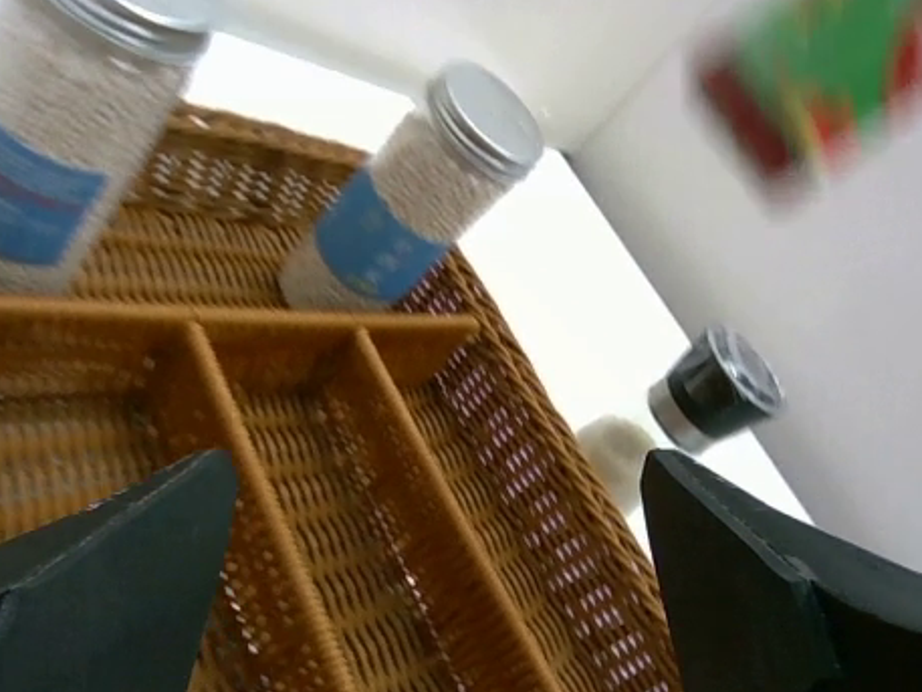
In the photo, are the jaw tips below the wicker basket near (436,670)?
no
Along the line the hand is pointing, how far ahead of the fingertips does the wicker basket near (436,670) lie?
3.4 cm
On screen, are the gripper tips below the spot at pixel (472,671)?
no
